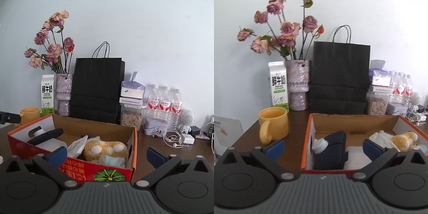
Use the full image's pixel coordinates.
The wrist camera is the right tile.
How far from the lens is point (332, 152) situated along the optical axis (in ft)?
0.82

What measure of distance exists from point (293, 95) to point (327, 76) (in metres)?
0.18

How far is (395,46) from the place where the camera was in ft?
1.78

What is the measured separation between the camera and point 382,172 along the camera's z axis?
0.185 feet

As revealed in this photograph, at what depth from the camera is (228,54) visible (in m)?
0.61

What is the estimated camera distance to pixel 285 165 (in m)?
0.27

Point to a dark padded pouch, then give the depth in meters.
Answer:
(334, 148), 0.264 meters

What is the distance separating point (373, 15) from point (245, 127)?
44.14 inches

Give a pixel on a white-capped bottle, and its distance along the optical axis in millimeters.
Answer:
(319, 145), 277 millimeters

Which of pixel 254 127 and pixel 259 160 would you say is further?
pixel 254 127

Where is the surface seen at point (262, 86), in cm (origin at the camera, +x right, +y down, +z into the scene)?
(-35.3, -12.2, 67.8)

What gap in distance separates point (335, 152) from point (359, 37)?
57.9 cm

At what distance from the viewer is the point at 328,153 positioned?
0.26 metres

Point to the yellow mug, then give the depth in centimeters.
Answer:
(273, 125), 33.5 centimeters

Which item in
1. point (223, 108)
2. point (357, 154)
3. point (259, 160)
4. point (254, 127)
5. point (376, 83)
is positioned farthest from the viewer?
point (223, 108)

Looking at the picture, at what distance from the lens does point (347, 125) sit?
400 mm

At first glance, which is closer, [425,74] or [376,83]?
[376,83]

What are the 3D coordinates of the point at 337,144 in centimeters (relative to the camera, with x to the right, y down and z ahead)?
(3.7, 8.6, 27.2)

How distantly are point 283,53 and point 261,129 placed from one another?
14.12 inches

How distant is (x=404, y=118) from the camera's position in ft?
1.19
